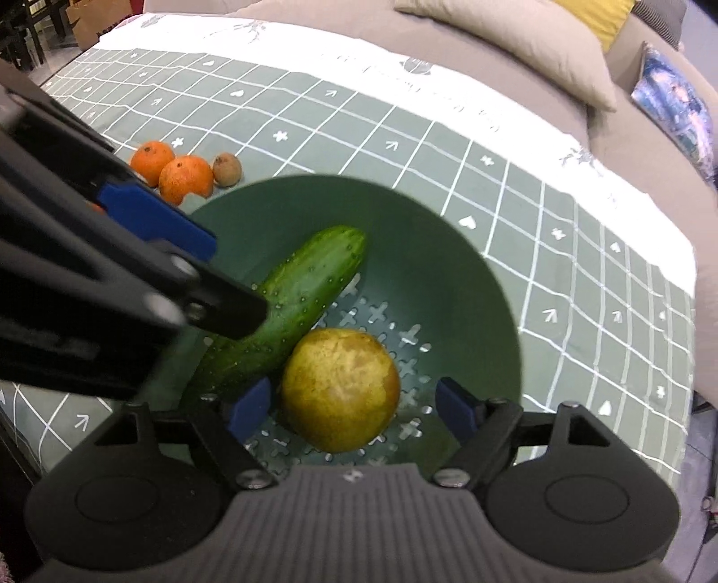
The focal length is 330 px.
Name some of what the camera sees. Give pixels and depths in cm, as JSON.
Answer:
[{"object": "green bowl", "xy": [448, 251], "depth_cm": 18.1}, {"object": "yellow-green round fruit", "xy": [341, 389], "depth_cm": 13.6}]

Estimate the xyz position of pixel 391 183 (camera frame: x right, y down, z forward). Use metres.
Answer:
(0.032, -0.105, 0.284)

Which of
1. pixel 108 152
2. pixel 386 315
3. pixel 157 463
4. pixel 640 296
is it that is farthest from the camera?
pixel 640 296

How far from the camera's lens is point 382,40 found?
0.412 m

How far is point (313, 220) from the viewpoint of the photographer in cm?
19.5

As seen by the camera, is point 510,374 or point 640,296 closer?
point 510,374

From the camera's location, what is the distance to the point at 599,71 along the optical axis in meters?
0.382

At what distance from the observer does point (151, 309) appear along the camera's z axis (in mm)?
46

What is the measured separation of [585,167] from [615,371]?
0.286 metres

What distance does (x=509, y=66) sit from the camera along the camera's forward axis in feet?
1.402

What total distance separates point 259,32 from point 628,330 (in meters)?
0.649

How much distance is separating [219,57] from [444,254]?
42.9 centimetres

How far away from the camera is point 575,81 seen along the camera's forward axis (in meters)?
0.394

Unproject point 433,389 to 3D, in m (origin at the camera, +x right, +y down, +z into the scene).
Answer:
(0.051, 0.056, 0.211)

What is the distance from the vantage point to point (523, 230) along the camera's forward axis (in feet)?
0.940

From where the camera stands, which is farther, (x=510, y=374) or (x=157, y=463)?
(x=510, y=374)

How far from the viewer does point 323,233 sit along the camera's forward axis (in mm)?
194

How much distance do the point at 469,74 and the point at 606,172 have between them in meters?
0.255
